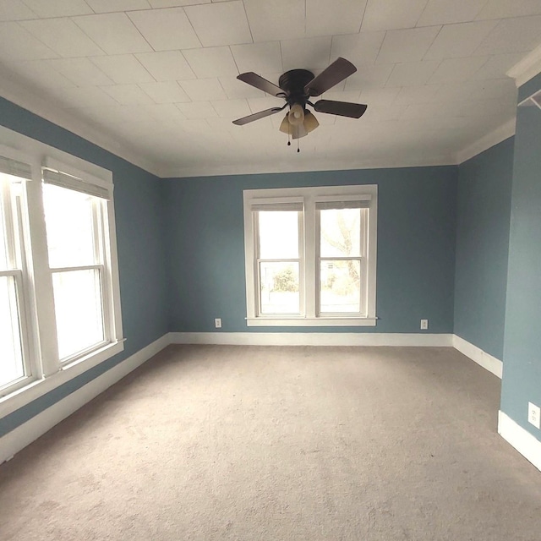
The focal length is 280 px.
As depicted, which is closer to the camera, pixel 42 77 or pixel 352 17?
pixel 352 17

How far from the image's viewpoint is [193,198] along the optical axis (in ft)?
13.0

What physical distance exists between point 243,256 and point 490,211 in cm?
293

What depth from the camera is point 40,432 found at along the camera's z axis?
6.79 ft

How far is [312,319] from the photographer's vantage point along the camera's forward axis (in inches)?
153

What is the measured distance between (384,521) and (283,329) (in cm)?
266

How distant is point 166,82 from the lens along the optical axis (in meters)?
1.90

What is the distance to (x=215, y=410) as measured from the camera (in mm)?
2383

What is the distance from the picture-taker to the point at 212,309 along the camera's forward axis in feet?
13.3

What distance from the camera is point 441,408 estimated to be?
234 centimetres

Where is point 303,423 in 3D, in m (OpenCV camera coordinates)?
(0.26, 1.19, 2.18)

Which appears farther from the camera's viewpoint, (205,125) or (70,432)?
(205,125)

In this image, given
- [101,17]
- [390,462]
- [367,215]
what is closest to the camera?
[101,17]

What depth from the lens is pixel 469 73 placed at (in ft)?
6.06

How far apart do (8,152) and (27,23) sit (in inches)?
32.3

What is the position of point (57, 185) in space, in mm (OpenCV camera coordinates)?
(-1699, -676, 2223)

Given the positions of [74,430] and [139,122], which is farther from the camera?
[139,122]

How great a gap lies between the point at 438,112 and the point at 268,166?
6.62 ft

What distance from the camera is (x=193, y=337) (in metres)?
4.11

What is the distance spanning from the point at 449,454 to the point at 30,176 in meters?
3.44

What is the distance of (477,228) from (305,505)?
10.7 feet

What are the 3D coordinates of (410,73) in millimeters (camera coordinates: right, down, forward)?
(922, -1296, 1841)

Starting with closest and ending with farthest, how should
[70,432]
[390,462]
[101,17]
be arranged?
[101,17]
[390,462]
[70,432]
